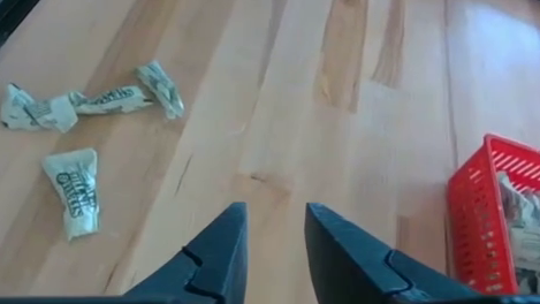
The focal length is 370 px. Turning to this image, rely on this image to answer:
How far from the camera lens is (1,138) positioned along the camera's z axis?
224 millimetres

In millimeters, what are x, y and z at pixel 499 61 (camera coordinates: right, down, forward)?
(262, -104, 443)

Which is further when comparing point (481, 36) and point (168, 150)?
point (481, 36)

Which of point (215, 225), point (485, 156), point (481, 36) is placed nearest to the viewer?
point (215, 225)

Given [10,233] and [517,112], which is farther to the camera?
[517,112]

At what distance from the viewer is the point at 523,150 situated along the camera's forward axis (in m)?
0.296

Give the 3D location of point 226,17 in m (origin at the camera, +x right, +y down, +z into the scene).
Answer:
(-0.040, -0.120, 0.335)

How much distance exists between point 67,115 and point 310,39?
0.741ft

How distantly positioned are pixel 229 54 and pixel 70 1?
0.132 meters

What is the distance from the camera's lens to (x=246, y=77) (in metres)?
0.311

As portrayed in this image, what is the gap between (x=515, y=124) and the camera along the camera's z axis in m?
0.398

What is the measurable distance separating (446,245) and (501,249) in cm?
5.6

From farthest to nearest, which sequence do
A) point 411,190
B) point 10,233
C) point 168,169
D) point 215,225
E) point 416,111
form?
point 416,111
point 411,190
point 168,169
point 10,233
point 215,225

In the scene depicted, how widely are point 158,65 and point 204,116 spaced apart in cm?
5.3

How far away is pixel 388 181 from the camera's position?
1.016 ft

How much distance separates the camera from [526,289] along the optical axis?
0.883ft

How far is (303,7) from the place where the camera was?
376mm

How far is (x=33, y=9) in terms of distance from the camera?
0.274 meters

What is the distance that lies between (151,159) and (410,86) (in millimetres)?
258

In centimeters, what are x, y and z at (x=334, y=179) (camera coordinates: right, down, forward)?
(4.9, 2.1, 29.3)

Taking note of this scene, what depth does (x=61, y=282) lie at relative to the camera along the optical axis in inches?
7.88

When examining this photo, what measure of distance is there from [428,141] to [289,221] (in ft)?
0.540

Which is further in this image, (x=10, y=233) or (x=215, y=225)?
(x=10, y=233)
